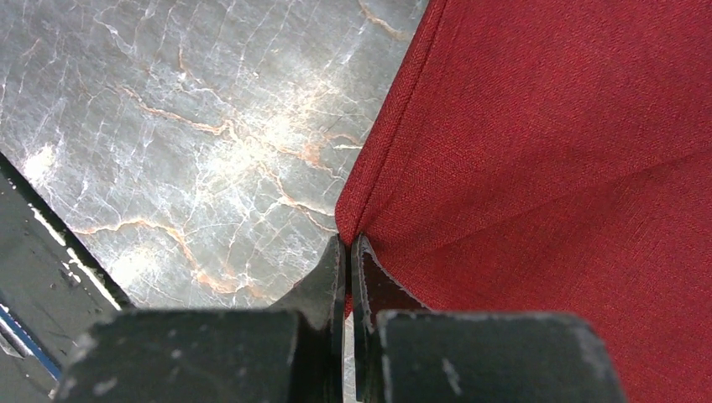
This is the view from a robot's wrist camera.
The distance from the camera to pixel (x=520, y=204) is 0.17 m.
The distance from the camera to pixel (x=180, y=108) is 0.19 m.
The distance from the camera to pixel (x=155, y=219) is 0.20 m.
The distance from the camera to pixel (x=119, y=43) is 0.19 m.
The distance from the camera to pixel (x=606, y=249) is 0.17 m.
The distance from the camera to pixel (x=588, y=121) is 0.16 m.
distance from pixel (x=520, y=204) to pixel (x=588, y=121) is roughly 0.05 m
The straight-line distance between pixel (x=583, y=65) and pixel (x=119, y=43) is 0.22 m.
